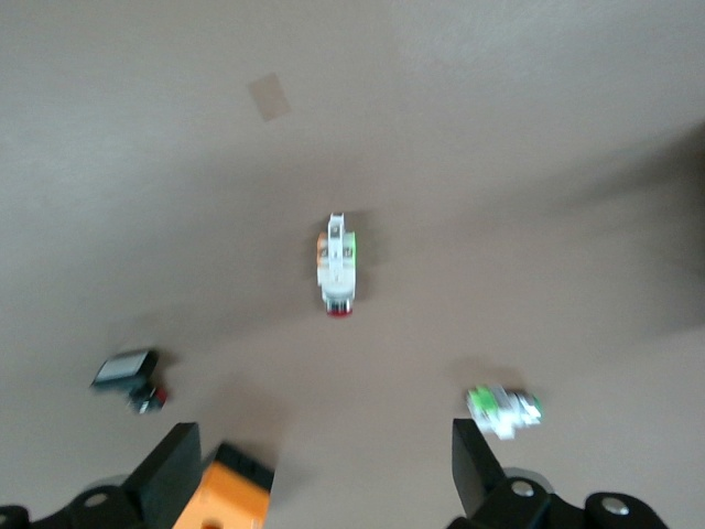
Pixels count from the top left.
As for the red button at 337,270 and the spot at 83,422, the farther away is the spot at 83,422.
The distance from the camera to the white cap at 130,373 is 379 millimetres.
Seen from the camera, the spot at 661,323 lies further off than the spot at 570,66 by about 82 millimetres.
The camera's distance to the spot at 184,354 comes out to 407 millimetres.
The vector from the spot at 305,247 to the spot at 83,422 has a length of 310 millimetres.
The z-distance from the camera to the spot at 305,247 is 363 millimetres.
